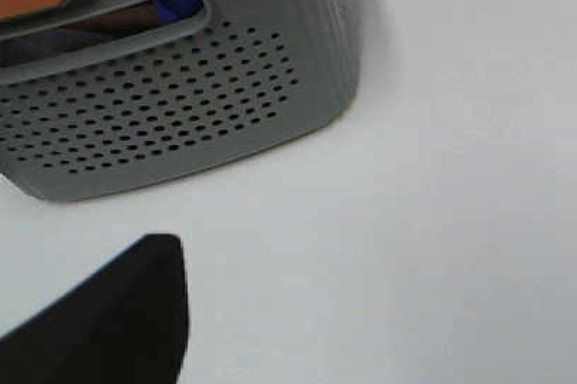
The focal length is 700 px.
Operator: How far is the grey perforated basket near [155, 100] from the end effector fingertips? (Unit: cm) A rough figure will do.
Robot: About 30 cm straight-line.
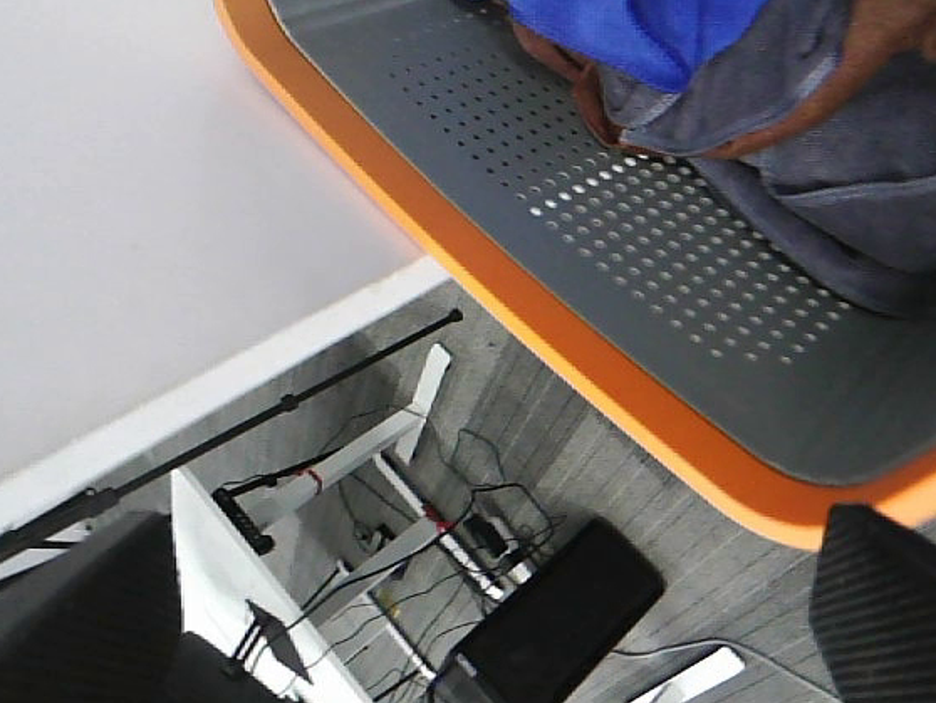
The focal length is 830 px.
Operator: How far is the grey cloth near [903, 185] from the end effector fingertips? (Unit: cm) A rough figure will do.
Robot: About 27 cm straight-line.
